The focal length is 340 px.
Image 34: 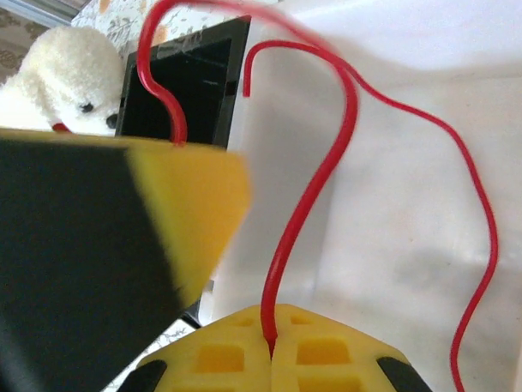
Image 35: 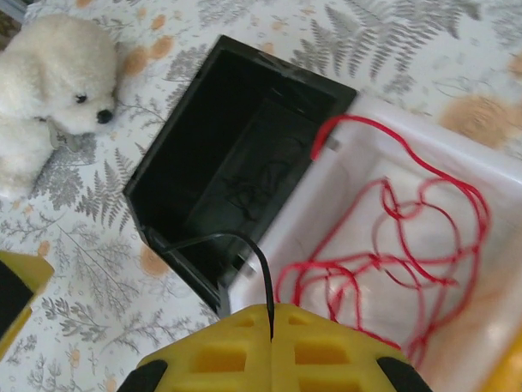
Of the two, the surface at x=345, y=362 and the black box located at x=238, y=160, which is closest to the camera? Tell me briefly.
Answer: The surface at x=345, y=362.
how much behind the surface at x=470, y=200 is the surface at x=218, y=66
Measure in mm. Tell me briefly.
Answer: Estimated 42 mm.
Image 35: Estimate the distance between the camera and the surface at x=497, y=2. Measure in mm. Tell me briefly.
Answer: Depth: 243 mm.
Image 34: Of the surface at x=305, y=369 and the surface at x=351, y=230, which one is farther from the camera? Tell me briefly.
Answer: Probably the surface at x=351, y=230.
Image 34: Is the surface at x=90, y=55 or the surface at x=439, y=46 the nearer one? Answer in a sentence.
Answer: The nearer one is the surface at x=439, y=46.
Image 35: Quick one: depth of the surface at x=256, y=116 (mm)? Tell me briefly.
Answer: 306 mm, roughly.
